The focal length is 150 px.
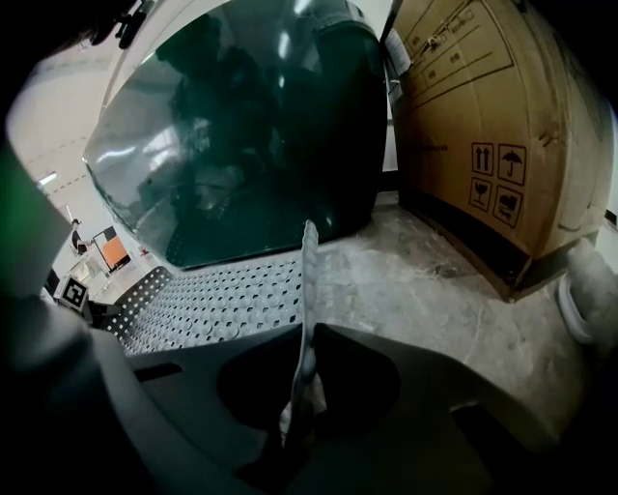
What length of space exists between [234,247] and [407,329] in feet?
1.260

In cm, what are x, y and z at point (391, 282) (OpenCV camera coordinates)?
(11.9, 4.8, 19.6)

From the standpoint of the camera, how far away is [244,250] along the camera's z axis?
1.171 ft

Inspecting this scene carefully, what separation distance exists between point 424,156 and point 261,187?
370 millimetres

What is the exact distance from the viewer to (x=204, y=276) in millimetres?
335

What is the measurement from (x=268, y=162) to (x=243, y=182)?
0.063 meters

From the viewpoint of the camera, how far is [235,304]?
0.223 meters

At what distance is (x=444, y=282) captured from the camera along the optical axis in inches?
6.44

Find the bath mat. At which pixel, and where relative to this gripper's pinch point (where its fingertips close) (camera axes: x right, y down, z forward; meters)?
(212,300), offset (-0.181, 0.044, 0.136)

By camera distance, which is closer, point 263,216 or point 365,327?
point 365,327

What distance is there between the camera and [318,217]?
0.308 m

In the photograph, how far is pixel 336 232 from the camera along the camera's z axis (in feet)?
1.107

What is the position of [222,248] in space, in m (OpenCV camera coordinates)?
(-0.233, -0.003, 0.353)

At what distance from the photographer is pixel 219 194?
0.267 meters

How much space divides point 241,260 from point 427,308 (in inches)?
15.75

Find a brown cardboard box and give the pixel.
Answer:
[483, 127]

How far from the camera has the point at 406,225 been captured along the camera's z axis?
335 mm

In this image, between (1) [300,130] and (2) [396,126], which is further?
(2) [396,126]
